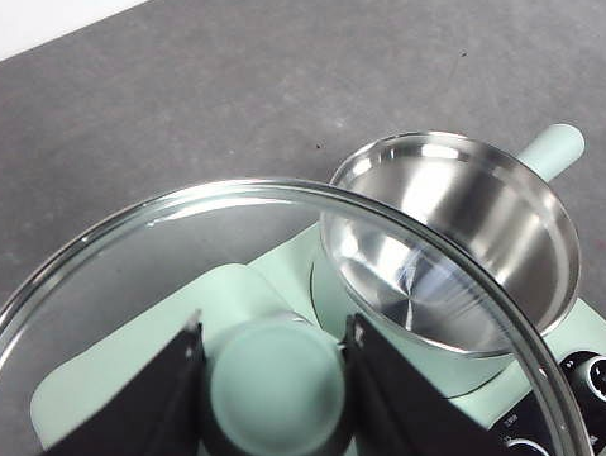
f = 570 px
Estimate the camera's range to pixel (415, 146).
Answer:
From where the picture was taken, pixel (415, 146) is about 38.4 cm away.
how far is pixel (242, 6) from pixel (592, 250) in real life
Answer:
The distance separating pixel (592, 250) and pixel (242, 6) is roughly 45.7 cm.
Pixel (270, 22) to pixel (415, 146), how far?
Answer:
The straight-line distance between pixel (270, 22) and pixel (415, 146) is 35.3 cm.
